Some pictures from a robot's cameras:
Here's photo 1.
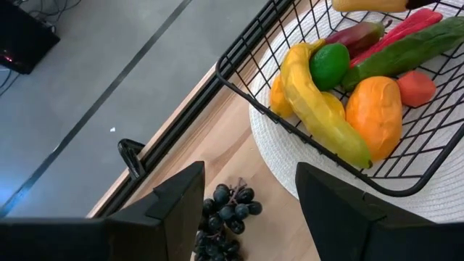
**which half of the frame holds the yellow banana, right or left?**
right

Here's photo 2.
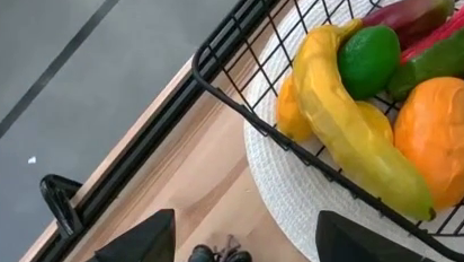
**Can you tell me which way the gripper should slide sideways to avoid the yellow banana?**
left

